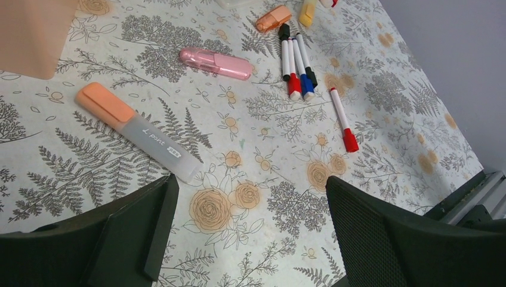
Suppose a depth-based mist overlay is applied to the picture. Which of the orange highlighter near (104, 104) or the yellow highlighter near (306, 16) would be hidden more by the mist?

The yellow highlighter

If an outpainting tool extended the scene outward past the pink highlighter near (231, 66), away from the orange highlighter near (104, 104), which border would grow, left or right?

Right

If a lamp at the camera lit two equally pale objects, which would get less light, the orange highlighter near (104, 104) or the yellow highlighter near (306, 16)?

The yellow highlighter

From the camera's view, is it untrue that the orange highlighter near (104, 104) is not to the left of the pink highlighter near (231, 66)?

Yes

